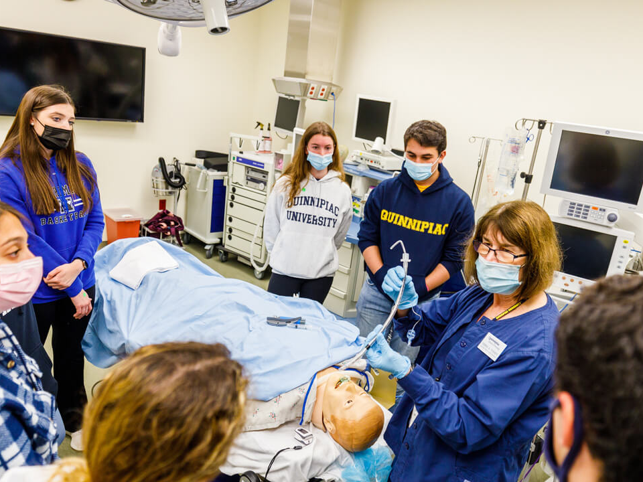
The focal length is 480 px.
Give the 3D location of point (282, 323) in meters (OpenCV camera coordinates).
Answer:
(-0.18, 0.38, 2.20)

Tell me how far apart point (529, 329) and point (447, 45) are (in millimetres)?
3123

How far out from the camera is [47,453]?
993 mm

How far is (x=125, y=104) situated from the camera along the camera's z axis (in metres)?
4.57

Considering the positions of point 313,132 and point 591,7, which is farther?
point 591,7

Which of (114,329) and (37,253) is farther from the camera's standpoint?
(114,329)

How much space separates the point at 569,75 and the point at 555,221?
5.01 feet

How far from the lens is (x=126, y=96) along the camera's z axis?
4.56 m

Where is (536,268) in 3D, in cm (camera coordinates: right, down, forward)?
(58, 7, 127)

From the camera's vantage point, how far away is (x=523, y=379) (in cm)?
115

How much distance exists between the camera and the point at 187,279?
2.54 m

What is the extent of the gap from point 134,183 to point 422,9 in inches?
127

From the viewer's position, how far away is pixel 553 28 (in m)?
3.18

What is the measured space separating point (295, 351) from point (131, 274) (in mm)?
1104

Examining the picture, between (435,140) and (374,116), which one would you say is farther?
(374,116)

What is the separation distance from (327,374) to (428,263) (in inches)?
27.9

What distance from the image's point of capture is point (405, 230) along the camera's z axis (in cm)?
223

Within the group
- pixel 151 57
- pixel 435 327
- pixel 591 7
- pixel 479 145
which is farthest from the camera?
pixel 151 57

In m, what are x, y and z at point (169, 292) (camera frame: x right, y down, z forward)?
(-0.79, 0.27, 2.47)

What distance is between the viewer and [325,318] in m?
2.40

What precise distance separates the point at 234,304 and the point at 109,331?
0.67 meters

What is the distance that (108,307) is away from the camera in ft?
8.06

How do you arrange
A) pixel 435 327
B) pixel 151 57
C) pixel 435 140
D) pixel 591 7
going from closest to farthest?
pixel 435 327 < pixel 435 140 < pixel 591 7 < pixel 151 57
